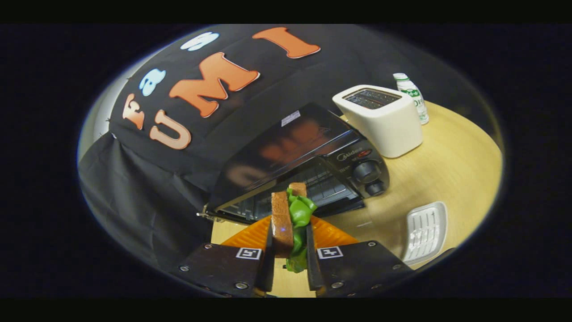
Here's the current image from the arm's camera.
Given point (406, 150) and the sandwich located at (286, 219), return the one farther from the camera. Answer: point (406, 150)
Where along the depth axis is point (235, 196), counting from the camera? Use cm. Number only. Answer: 22.6
From the camera, how far is point (243, 106)? Use cm. Number only. Answer: 52.3
